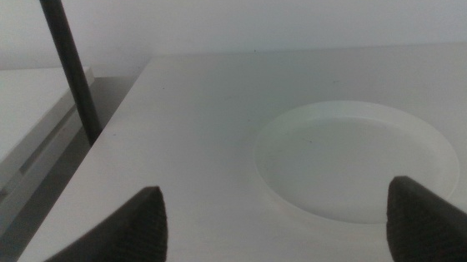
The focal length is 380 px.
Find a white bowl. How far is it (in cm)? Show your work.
Position in the image: (354, 158)
Edge pixels: (255, 148), (457, 176)
Span in the image = √((457 − 255)² + (176 − 148)²) = 204 px
Real span ≈ 18.8 cm
Distance from the camera = focal length × real span ÷ span in the image = 380 × 18.8 ÷ 204 = 35.0 cm
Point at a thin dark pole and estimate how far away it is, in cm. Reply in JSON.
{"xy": [62, 46], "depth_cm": 38.7}
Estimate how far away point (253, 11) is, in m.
0.60
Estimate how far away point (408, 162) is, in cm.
36.8
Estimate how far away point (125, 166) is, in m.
0.39
